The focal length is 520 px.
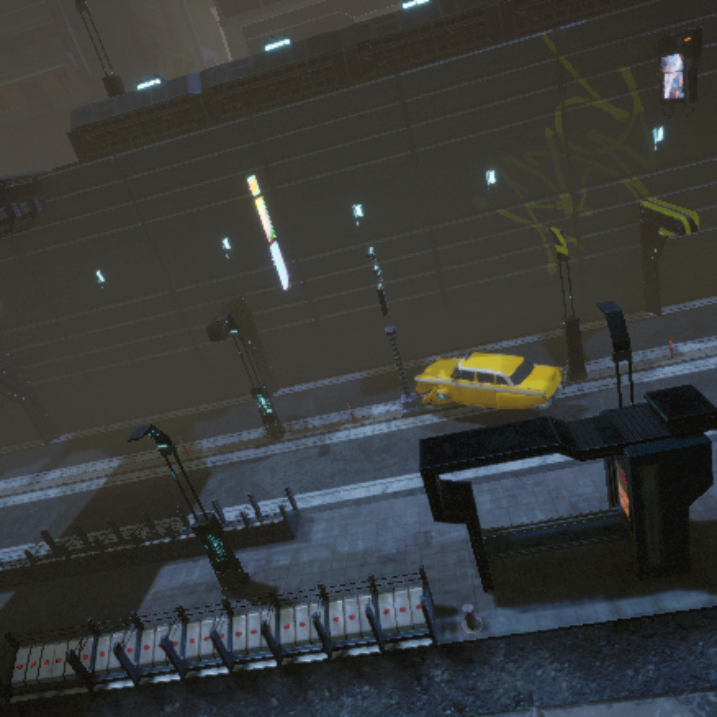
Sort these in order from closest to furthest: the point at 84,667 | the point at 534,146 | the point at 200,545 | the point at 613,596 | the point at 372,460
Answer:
1. the point at 613,596
2. the point at 84,667
3. the point at 200,545
4. the point at 372,460
5. the point at 534,146

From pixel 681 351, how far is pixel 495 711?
14.6 meters

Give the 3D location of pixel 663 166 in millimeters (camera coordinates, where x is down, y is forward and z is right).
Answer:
(-7859, 20555, 12469)

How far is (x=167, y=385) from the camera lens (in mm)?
26649

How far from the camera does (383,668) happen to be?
11788mm

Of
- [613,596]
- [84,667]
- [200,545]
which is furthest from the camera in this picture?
[200,545]

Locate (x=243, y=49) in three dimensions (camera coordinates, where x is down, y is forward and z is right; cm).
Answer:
(-1960, 3308, -724)

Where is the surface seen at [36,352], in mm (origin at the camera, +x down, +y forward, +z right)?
(-326, 26185, -15514)

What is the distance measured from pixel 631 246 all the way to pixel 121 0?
35.3m

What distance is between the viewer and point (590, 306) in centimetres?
2311

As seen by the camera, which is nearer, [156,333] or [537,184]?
[537,184]

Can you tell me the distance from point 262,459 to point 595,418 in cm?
1302

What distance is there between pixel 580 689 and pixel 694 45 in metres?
18.8

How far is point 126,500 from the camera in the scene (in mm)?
20590

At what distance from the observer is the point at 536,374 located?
1720 cm

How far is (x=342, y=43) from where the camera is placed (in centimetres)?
2029

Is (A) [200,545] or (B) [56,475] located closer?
(A) [200,545]

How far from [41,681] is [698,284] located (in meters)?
26.8

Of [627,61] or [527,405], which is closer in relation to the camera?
[527,405]

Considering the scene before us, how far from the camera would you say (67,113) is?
3538cm

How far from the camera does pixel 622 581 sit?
11.6 metres

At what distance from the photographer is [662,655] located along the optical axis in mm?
10589

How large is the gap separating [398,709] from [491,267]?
16749mm
